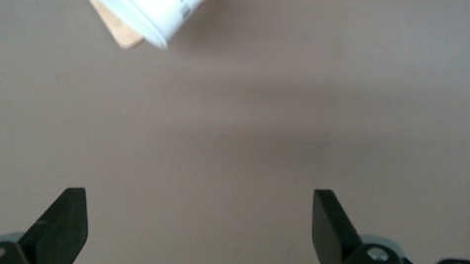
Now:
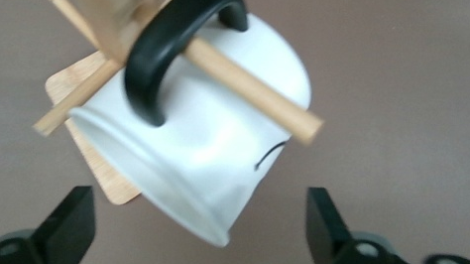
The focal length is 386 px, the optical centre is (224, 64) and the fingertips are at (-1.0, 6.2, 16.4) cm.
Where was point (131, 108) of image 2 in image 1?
out of view
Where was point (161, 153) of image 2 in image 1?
out of view
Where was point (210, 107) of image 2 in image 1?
out of view
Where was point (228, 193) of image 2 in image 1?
[160, 11]
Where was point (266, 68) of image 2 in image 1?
out of view
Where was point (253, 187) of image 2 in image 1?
[181, 11]
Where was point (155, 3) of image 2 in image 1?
out of view
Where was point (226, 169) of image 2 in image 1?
out of view
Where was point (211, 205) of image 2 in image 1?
[151, 19]
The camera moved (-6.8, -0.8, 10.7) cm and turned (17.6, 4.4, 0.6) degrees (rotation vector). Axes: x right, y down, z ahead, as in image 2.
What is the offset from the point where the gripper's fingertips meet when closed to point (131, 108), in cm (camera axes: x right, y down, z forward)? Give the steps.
In image 1: out of view, so can't triangulate
Estimated depth ≈ 14.8 cm
Right of the camera = (x − centre x) × depth ÷ focal length = (131 − 224) × 14.8 ÷ 386 = -3.6 cm
Down from the camera = (y − centre y) × depth ÷ focal length = (108 − 64) × 14.8 ÷ 386 = 1.7 cm
Offset = (right, down, depth) − fingertips = (-3.6, 1.7, 14.8) − (-1.0, 6.2, 16.4) = (-2.6, -4.5, -1.6) cm
Between the fingers? no
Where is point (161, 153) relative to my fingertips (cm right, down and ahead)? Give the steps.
In image 1: out of view, so can't triangulate
Estimated depth ≈ 15.0 cm
Right of the camera = (x − centre x) × depth ÷ focal length = (161 − 224) × 15.0 ÷ 386 = -2.4 cm
Down from the camera = (y − centre y) × depth ÷ focal length = (153 − 64) × 15.0 ÷ 386 = 3.5 cm
Offset = (right, down, depth) − fingertips = (-2.4, 3.5, 15.0) − (-1.0, 6.2, 16.4) = (-1.4, -2.7, -1.4) cm
Between the fingers? no
